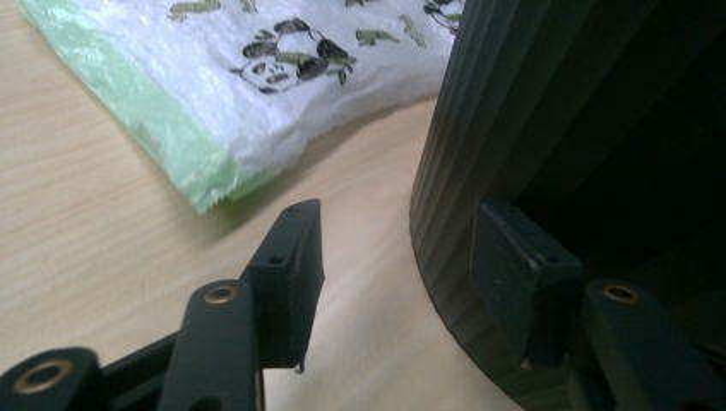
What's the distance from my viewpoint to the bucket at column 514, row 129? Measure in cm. 9.8 cm
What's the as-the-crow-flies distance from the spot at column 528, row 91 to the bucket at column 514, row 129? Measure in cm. 1.0 cm
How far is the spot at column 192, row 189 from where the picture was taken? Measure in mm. 158 mm
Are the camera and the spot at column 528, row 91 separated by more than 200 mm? No
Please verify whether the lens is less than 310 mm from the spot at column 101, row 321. Yes
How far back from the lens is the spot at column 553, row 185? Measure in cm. 8.1 cm
